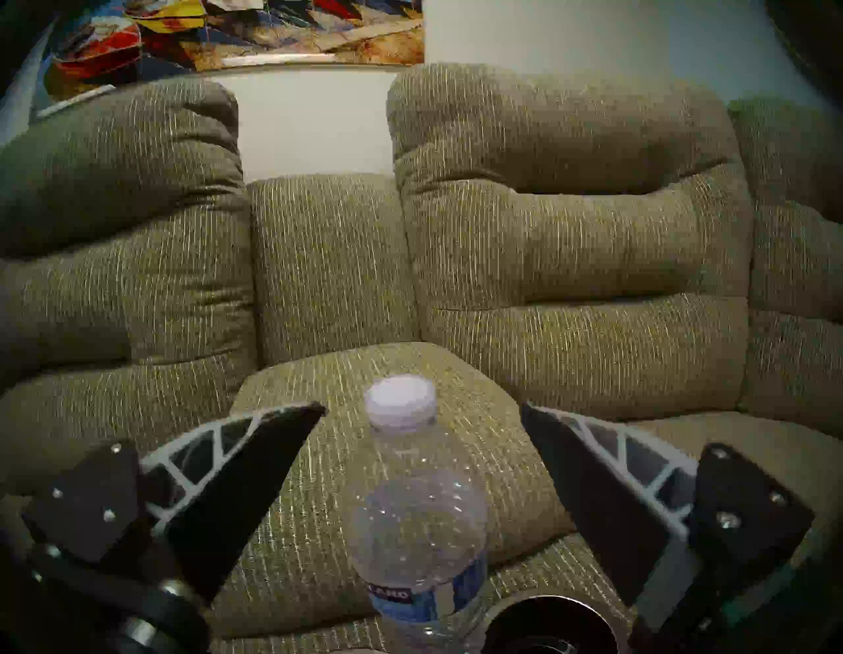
What would you say the width of the white cap at (401, 401) is? -> Roughly 2.8 cm
From the camera, how far is the empty cup holder at (547, 625)? -> Roughly 18.6 cm
What distance separates the empty cup holder at (547, 625) from the white cap at (401, 401)? -> Roughly 22.5 cm
